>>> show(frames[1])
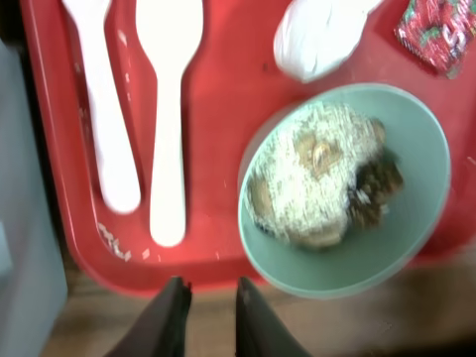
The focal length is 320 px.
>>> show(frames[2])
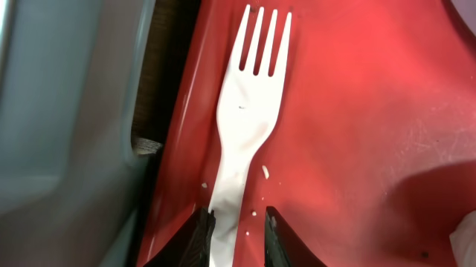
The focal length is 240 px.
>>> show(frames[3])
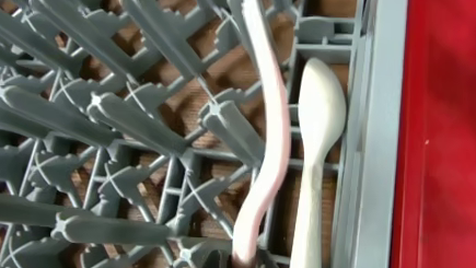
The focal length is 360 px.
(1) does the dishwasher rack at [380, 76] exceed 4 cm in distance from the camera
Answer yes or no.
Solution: Yes.
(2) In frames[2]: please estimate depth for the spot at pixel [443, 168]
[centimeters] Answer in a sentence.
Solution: The camera is separated from the spot at pixel [443, 168] by 10.3 cm.
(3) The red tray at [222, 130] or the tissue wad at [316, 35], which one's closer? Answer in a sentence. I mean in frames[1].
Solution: Comparing how far the tissue wad at [316, 35] and the red tray at [222, 130] are from the camera, the nearer is the tissue wad.
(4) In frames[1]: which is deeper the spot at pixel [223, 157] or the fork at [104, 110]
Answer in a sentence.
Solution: Measured from the camera, the farther of the spot at pixel [223, 157] and the fork at [104, 110] is the spot at pixel [223, 157].
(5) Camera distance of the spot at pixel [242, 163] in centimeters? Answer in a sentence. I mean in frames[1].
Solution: As far as I can tell, the spot at pixel [242, 163] is 19.7 cm from the camera.
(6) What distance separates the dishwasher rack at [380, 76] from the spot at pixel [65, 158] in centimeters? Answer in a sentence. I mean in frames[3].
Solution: The direct distance between the dishwasher rack at [380, 76] and the spot at pixel [65, 158] works out to 19.5 cm.
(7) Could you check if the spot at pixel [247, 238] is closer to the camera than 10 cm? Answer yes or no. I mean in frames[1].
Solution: No.
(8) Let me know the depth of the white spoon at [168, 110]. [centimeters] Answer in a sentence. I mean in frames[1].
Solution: The camera's distance to the white spoon at [168, 110] comes out to 17.7 cm.
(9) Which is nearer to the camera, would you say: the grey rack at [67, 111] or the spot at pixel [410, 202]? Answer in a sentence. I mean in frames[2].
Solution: Between the grey rack at [67, 111] and the spot at pixel [410, 202], the one closer to the camera is the grey rack at [67, 111].
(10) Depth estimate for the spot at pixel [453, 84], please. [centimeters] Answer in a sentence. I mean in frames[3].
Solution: The z-distance from the camera to the spot at pixel [453, 84] is 19.9 cm.
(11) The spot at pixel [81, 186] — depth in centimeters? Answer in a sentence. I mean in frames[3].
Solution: The spot at pixel [81, 186] lies at roughly 23.2 cm from the camera.
